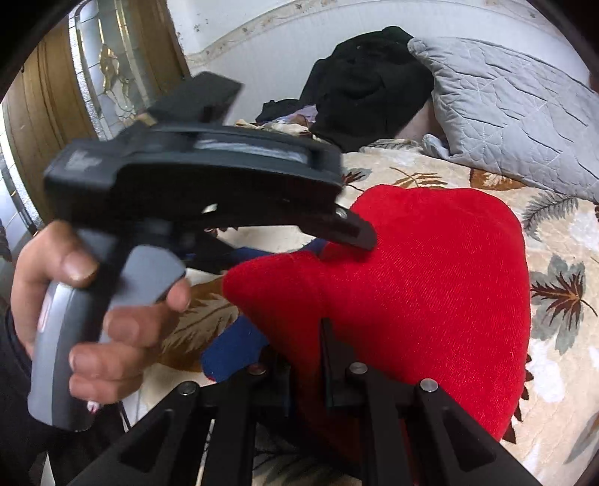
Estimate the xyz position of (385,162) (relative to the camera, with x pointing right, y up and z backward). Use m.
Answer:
(0.150, 0.185, -0.375)

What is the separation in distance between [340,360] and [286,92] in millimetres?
1073

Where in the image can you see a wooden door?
(45,131)

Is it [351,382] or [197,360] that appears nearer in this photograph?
[351,382]

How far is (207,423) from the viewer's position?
6.2 cm

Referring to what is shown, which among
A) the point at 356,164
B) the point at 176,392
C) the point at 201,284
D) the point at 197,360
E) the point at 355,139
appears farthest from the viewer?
the point at 355,139

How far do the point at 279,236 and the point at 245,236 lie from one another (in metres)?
0.05

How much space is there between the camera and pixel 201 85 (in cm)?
8.5

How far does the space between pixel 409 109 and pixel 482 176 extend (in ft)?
0.81

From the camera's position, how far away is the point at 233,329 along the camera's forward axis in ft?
0.51

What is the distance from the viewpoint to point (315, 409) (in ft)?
0.28

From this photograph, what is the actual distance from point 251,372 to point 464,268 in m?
0.14

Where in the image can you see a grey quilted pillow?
[505,112]

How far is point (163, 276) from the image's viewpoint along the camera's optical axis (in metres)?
0.09

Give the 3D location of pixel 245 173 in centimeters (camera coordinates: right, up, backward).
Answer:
(-1.9, 2.9, -6.9)

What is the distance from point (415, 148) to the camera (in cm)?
40.9

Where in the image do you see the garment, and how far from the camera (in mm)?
(431, 280), 123 mm

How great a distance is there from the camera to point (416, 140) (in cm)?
44.4

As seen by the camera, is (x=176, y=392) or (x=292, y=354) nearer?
(x=176, y=392)

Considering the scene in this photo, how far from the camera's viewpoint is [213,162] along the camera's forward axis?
0.06 m
